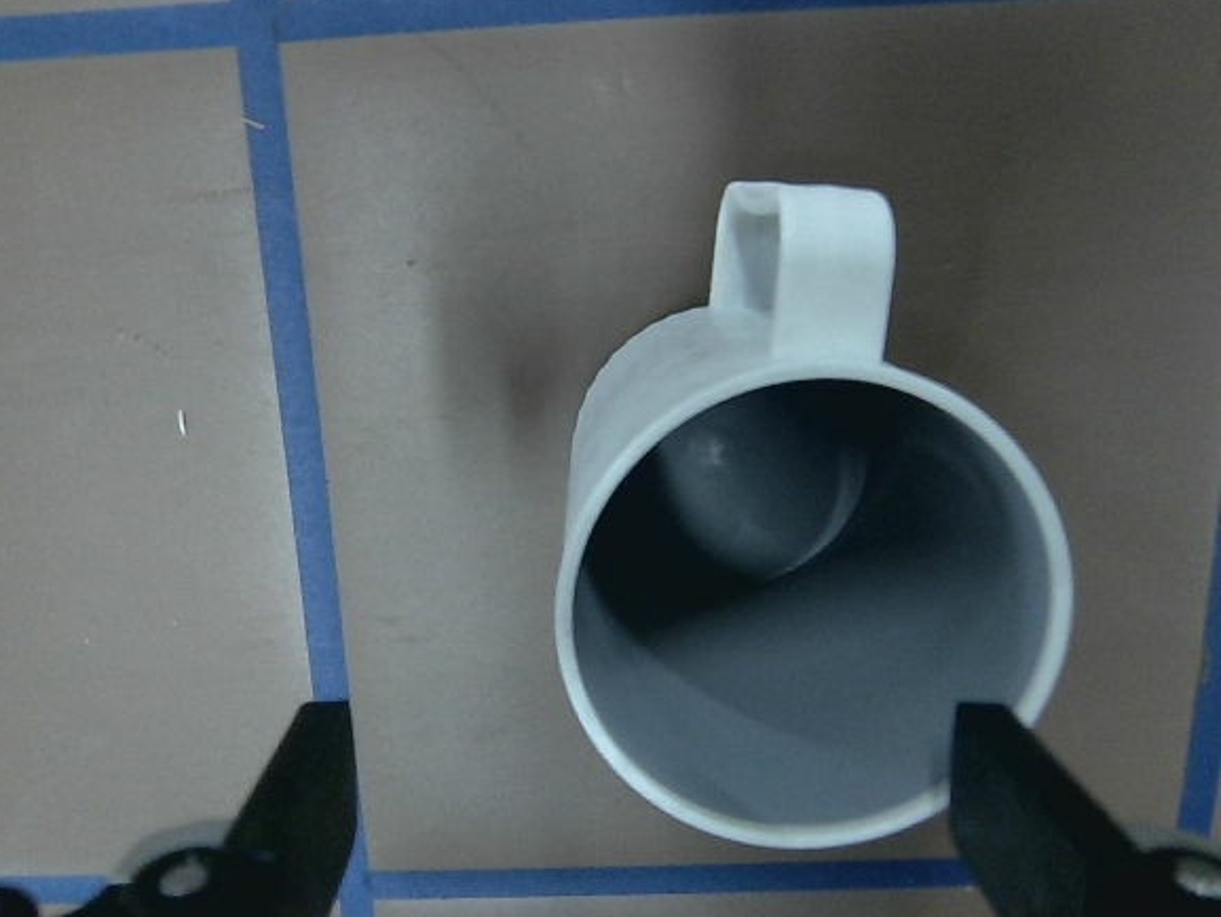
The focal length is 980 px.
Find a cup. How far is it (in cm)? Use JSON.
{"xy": [814, 548], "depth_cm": 25.4}
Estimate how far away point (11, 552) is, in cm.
26.5
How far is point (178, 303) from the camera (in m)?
0.246
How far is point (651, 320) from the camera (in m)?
0.244
